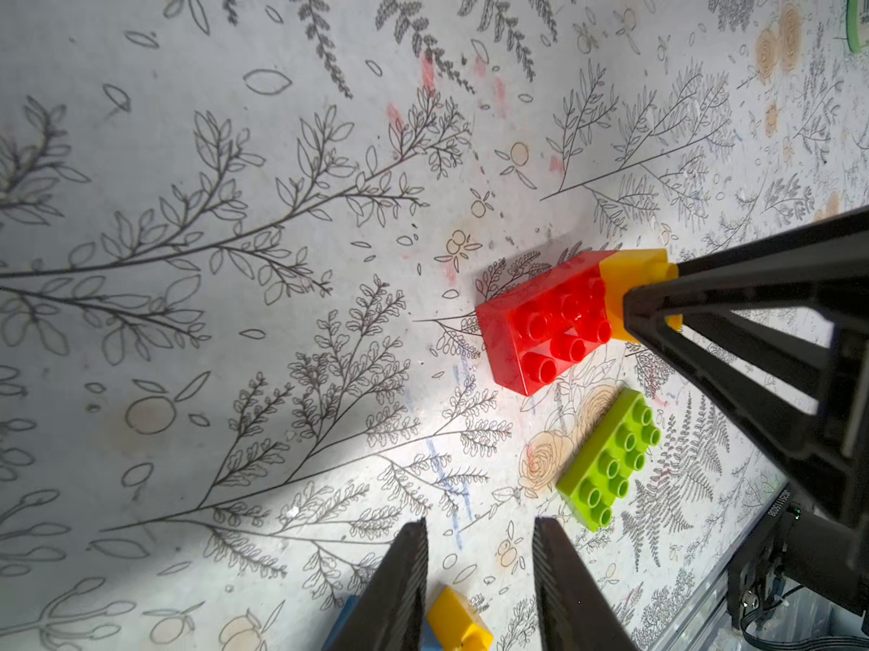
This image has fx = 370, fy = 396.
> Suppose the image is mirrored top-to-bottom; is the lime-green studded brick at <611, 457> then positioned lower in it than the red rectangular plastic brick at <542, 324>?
No
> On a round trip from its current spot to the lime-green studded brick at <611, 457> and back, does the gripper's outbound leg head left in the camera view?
No
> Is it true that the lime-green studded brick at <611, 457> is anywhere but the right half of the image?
No
